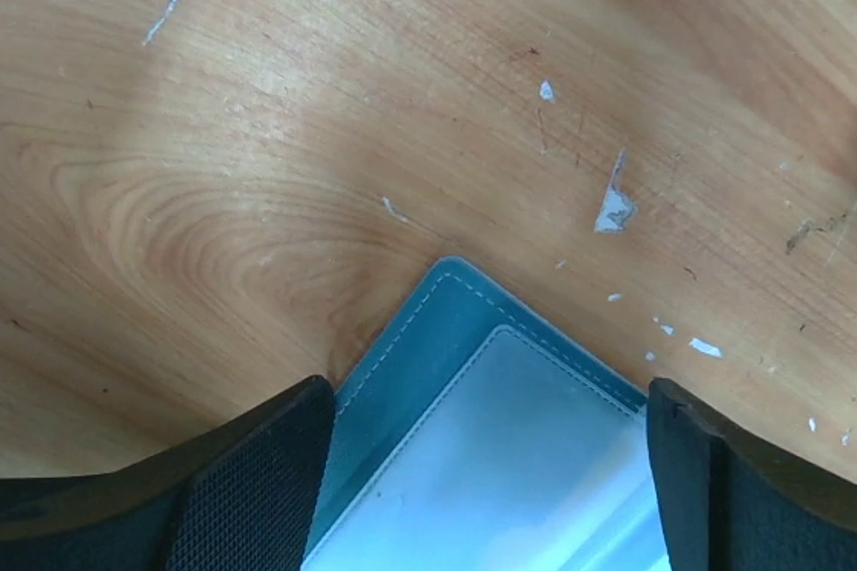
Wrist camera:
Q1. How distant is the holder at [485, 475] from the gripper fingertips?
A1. Close to 0.026 m.

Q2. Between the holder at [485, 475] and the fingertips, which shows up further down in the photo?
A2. In the photo, the holder at [485, 475] appears further down.

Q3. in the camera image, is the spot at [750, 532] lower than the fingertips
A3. Yes.

